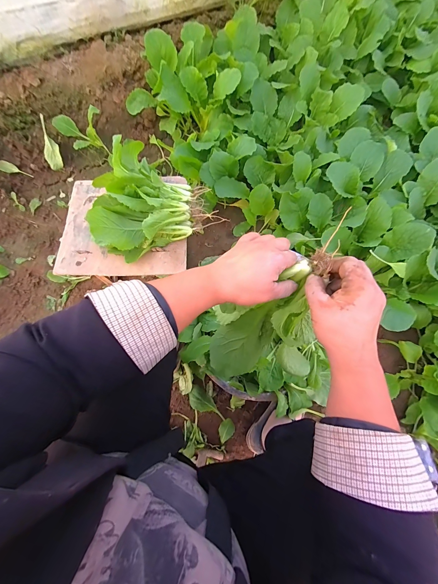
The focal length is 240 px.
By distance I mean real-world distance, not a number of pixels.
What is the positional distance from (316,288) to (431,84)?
1.13 m

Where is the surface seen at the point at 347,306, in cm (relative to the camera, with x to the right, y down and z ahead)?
(12.9, 1.4, 24.4)

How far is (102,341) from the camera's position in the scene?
0.24 m

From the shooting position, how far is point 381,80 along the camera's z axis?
0.91m

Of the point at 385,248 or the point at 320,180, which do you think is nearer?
the point at 385,248

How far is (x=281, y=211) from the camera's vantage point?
0.71 metres

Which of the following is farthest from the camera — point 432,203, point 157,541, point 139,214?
point 432,203

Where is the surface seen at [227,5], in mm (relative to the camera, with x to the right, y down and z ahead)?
(33, -1185, 1007)

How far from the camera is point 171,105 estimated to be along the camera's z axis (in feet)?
2.56

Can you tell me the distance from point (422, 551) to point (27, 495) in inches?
11.23

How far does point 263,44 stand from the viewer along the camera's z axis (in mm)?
920

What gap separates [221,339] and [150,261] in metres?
0.29

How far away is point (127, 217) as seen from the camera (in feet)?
1.80

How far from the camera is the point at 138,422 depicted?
341 millimetres

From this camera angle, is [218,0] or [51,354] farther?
[218,0]

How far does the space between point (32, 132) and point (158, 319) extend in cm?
100.9

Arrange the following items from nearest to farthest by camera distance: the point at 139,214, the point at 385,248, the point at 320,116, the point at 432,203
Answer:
the point at 139,214
the point at 385,248
the point at 432,203
the point at 320,116

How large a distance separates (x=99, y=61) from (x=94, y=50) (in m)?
0.08

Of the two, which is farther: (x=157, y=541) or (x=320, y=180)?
(x=320, y=180)

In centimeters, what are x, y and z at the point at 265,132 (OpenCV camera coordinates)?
(16.6, -56.7, 86.3)

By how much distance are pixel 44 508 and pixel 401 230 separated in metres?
0.81

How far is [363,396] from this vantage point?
0.24 m

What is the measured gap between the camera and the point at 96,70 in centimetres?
84.9
